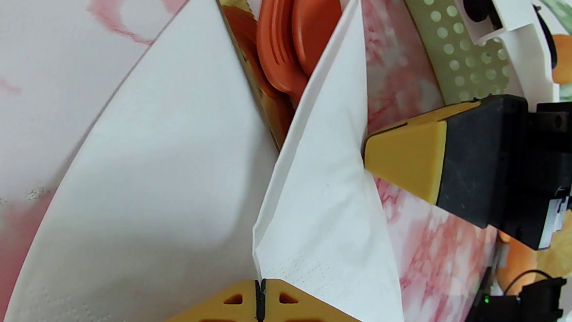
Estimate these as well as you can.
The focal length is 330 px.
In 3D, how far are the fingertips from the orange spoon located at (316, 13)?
10.3 centimetres
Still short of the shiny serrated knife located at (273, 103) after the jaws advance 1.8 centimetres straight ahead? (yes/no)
Yes
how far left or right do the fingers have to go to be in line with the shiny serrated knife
Right: 1.2 centimetres
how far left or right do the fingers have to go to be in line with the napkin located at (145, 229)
Left: 2.5 centimetres
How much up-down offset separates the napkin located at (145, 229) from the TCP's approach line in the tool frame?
Up: 2.3 centimetres
